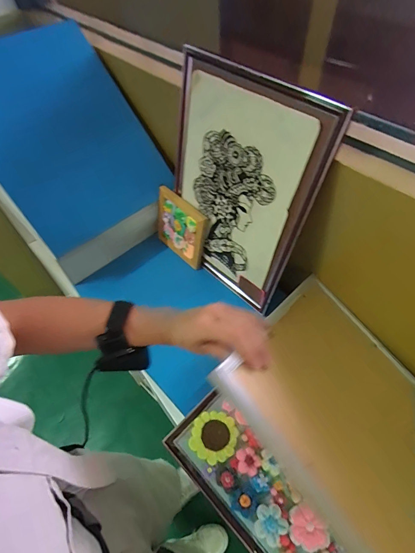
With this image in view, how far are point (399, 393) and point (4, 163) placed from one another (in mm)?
1309

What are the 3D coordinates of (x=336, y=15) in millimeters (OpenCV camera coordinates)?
(884, -1789, 2141)

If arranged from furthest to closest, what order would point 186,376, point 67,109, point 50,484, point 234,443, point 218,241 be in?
point 67,109
point 218,241
point 186,376
point 234,443
point 50,484

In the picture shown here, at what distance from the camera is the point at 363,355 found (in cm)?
61.1

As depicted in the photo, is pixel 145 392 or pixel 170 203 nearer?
pixel 170 203

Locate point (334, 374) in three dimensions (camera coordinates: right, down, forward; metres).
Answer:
(0.254, 0.197, 0.625)

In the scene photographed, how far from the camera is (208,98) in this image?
0.547 m

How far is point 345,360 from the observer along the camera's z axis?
621mm

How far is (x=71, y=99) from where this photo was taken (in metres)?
0.867

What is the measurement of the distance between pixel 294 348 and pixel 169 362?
10.18 inches

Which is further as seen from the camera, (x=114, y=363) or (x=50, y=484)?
(x=114, y=363)

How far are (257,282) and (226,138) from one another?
28.3cm

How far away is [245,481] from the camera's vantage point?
0.500 metres

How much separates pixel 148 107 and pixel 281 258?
1.732 ft

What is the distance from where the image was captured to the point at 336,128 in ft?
1.342

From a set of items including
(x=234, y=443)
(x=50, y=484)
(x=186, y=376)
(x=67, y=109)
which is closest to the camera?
(x=50, y=484)

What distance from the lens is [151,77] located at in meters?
0.700

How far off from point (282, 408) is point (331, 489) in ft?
0.507

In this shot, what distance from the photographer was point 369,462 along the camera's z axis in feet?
1.825

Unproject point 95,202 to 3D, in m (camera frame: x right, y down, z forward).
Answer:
(-0.503, -0.332, 1.404)

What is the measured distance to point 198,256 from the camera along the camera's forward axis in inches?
29.45

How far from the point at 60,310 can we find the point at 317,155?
15.63 inches

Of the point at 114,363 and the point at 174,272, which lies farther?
the point at 174,272
